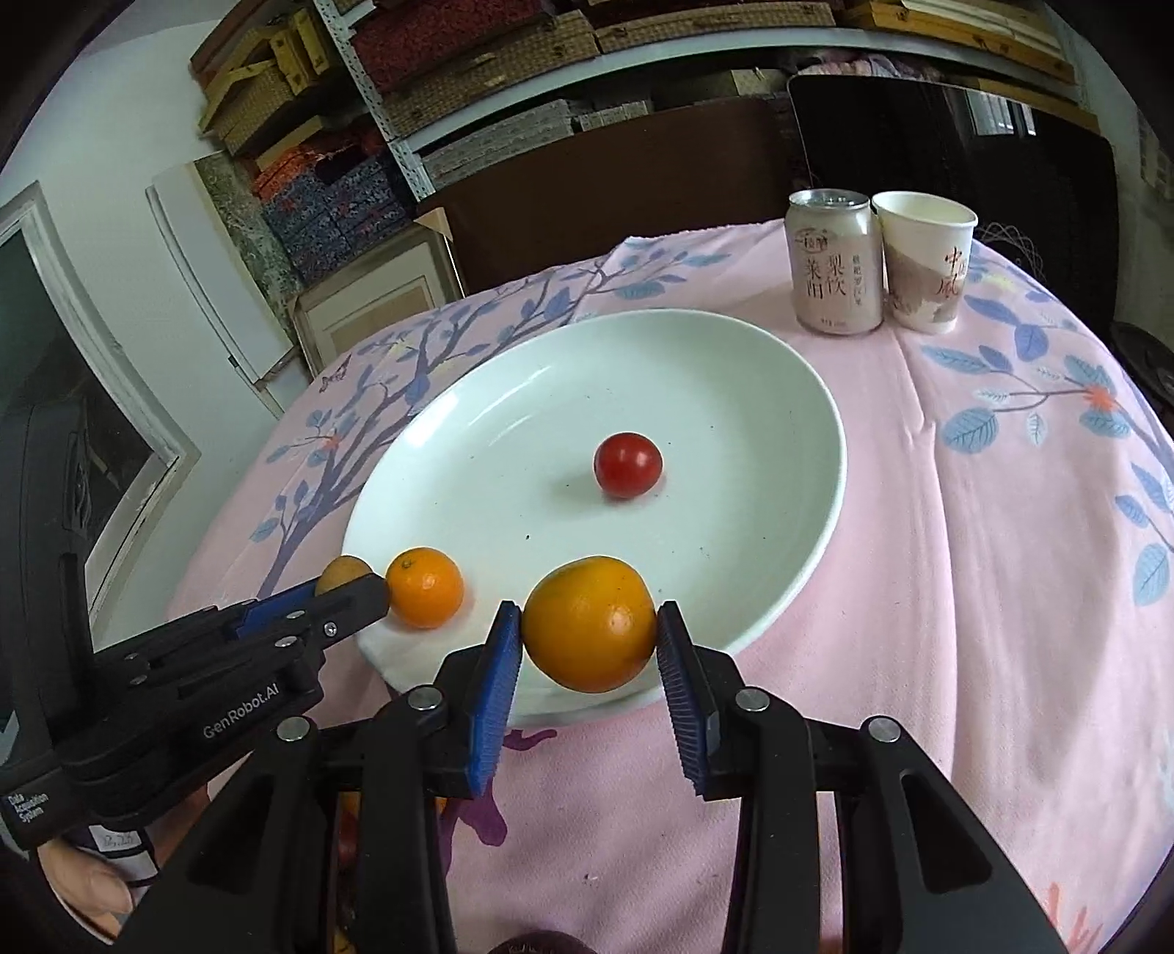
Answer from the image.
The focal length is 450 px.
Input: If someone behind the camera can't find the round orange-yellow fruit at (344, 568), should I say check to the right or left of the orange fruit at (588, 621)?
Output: left
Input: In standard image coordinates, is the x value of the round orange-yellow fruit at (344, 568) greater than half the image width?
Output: no
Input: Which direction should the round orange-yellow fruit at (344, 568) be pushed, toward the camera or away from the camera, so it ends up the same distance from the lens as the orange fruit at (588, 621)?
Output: toward the camera
